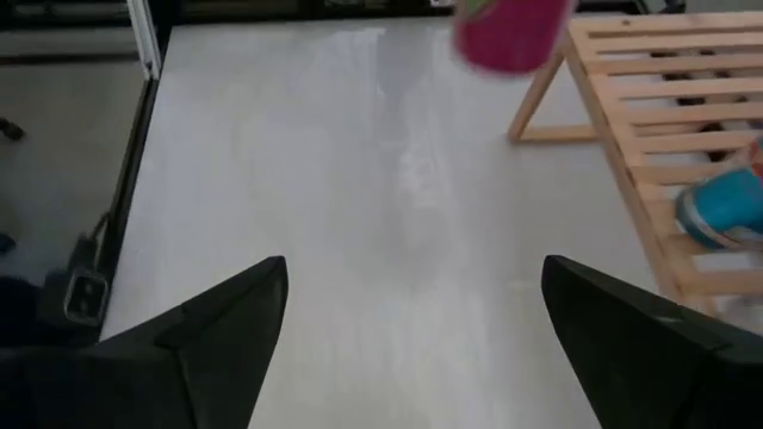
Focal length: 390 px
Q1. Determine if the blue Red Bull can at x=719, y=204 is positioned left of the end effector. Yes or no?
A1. No

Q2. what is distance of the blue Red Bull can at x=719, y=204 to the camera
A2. About 22.9 cm

